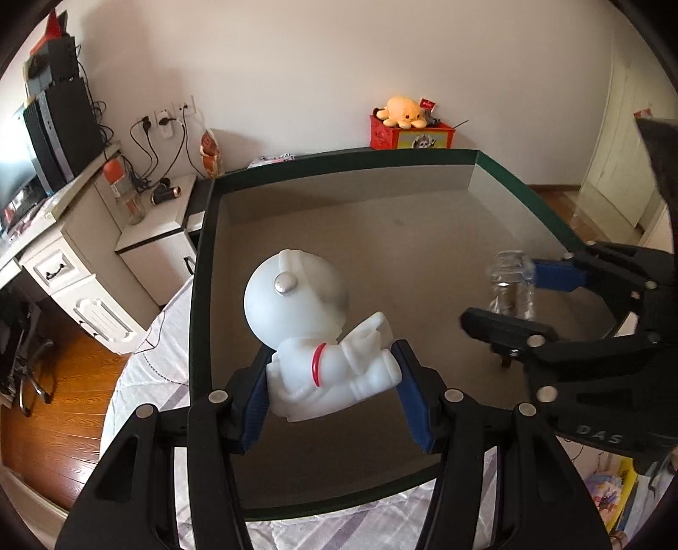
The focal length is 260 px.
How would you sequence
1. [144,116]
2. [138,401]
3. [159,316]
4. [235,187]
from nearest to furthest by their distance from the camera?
[138,401] < [159,316] < [235,187] < [144,116]

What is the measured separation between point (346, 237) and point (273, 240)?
0.206 ft

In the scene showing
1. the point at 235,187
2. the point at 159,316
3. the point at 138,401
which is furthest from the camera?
the point at 235,187

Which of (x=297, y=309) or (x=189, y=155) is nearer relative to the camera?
(x=297, y=309)

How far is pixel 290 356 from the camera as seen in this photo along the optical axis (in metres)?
0.08

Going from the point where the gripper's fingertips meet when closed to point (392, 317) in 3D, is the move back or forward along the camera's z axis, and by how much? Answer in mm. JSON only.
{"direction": "forward", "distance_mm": 38}

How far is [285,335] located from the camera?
8.8 cm

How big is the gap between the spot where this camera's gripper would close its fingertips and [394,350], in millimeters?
42

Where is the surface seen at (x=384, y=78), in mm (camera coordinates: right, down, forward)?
(228, -874, 876)

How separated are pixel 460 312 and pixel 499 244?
10.1 cm

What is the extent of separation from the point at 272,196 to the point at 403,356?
7.27 inches

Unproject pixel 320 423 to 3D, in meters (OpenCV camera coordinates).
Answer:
(-0.007, 0.079, 0.126)

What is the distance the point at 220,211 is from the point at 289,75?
94.8 centimetres

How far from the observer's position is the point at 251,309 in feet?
0.30

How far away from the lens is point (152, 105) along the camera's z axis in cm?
66.6

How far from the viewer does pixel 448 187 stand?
26.3 cm

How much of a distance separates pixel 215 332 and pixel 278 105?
104.8cm

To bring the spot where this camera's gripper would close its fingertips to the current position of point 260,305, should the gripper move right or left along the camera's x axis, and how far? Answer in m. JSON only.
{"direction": "left", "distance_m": 0.025}

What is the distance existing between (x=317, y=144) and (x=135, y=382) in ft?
3.73

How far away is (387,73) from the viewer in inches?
33.81

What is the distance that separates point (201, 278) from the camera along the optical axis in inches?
5.18

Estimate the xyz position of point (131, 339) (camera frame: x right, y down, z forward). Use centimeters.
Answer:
(-82.7, 25.0, 81.5)

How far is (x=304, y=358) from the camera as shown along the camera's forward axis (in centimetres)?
8.0

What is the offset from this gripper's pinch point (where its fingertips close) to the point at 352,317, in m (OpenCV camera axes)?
(0.013, -0.009, 0.039)

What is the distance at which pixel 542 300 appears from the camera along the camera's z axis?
169mm

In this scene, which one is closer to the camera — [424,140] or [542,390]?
[542,390]

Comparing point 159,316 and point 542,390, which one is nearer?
point 542,390
